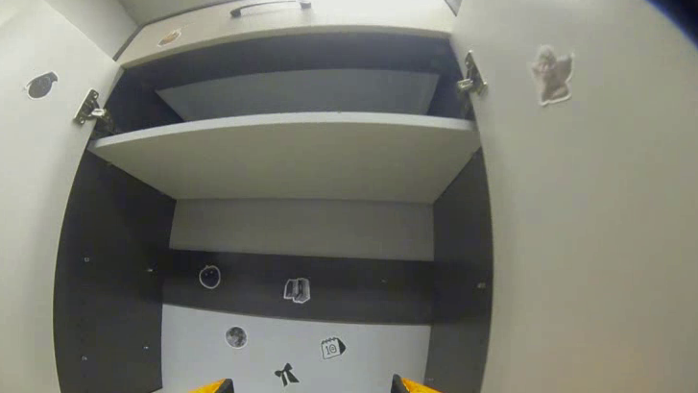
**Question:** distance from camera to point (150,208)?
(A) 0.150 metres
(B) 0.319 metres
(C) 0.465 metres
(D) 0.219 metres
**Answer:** C

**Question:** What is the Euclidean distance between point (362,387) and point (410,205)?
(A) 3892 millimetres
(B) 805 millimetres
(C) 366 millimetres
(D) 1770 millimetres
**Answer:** C

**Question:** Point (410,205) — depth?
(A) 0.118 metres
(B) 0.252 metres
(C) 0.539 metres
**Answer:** C

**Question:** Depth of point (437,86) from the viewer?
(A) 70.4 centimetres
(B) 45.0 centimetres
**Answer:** B

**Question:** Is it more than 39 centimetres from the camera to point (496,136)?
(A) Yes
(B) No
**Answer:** B

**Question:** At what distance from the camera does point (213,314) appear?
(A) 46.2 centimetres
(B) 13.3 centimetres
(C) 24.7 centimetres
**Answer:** A

